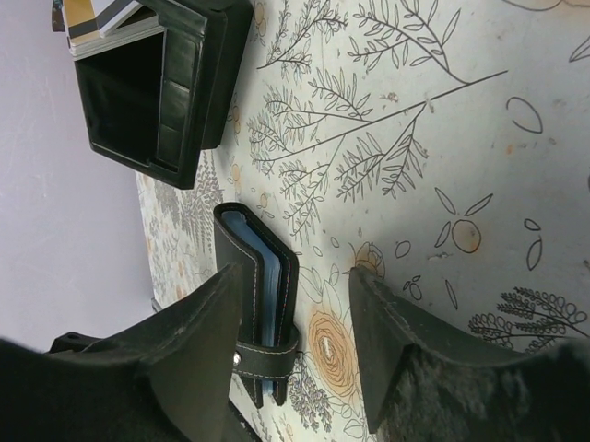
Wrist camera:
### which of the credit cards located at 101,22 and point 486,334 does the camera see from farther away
the credit cards located at 101,22

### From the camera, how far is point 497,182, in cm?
roughly 9.6 centimeters

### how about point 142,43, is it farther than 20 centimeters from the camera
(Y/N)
Y

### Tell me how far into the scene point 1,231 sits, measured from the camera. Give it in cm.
roughly 66.0 centimeters

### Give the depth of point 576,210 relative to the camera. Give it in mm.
roughly 81 millimeters

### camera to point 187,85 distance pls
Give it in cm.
roughly 19.4 centimeters

